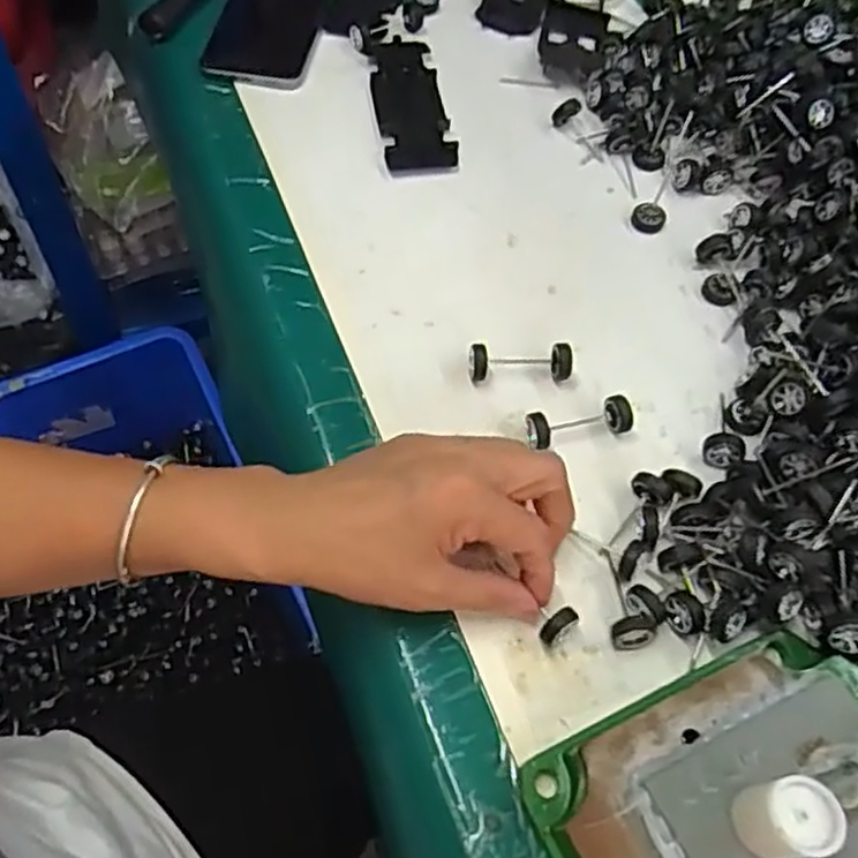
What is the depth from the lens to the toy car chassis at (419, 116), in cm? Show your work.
Opposite edges: (396, 39), (426, 174)
Actual size parallel to the image plane ≈ 9.5 cm
Size in pixels = √((426 − 396)² + (174 − 39)²) = 138 px
Focal length ≈ 810 px
Depth = focal length × actual size ÷ size in pixels = 810 × 9.5 ÷ 138 = 55.8 cm
